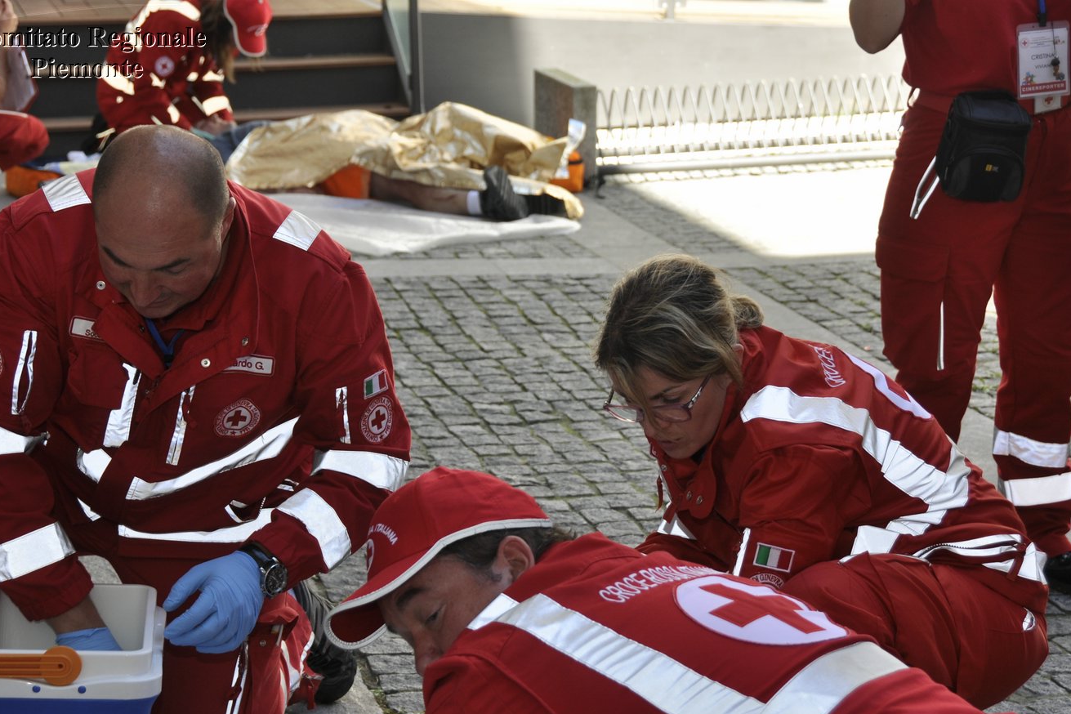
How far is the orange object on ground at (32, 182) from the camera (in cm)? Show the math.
Endpoints: (8, 194), (62, 174)
Real size ≈ 34.8 cm
Apparent size = √((62 - 8)² + (194 - 174)²) = 58 px
Focal length ≈ 1390 px
Depth = focal length × real size / apparent size = 1390 × 34.8 / 58 = 834.0 cm
